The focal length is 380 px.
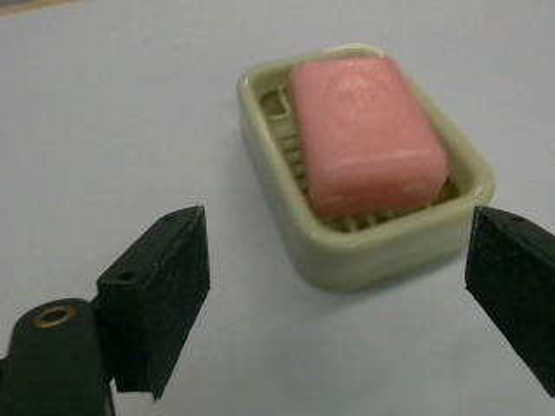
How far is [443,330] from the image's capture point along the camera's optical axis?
141 mm

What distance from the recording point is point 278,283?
15.8 cm

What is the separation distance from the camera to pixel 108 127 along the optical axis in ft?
0.733

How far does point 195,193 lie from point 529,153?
0.579 feet

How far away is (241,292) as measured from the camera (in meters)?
0.156

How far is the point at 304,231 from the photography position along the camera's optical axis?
0.451 feet

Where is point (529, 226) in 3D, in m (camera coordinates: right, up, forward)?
(0.057, -0.004, 0.082)

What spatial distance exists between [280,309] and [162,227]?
0.077 m

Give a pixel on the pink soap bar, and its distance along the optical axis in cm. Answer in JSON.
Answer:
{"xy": [365, 132], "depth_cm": 14.4}

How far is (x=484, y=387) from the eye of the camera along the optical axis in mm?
128

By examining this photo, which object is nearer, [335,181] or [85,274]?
[335,181]

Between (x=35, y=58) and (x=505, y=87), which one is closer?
(x=505, y=87)

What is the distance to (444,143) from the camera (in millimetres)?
162

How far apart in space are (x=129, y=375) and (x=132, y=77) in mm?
227

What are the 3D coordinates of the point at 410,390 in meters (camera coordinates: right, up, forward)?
(0.047, -0.065, 0.130)

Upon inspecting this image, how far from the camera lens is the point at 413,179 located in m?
0.139

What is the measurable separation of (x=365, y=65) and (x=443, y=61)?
0.111 metres

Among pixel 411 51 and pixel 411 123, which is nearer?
pixel 411 123
